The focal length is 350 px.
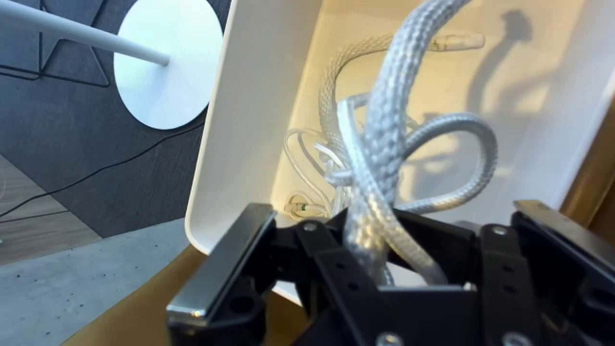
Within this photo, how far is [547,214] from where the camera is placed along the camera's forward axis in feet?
0.42

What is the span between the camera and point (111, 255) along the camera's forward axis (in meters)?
0.66

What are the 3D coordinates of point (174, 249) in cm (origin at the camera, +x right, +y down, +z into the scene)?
(-28.7, 16.4, 76.2)

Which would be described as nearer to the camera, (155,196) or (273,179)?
(273,179)

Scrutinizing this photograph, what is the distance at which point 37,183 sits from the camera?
1.86 metres

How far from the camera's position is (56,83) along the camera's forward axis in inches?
70.11

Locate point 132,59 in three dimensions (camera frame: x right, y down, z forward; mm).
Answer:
(-761, -497, 1538)

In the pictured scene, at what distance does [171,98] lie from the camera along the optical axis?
1.47m

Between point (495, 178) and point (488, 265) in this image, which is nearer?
point (488, 265)

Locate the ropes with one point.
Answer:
(385,125)

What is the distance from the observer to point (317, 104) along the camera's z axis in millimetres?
457

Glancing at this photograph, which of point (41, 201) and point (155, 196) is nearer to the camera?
point (155, 196)

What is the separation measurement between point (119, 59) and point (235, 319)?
5.826 ft

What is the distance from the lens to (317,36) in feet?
1.48

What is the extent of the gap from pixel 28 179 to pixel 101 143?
0.56m

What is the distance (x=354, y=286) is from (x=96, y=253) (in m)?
0.70

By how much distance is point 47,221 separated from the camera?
1.63 m

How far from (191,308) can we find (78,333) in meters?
0.32
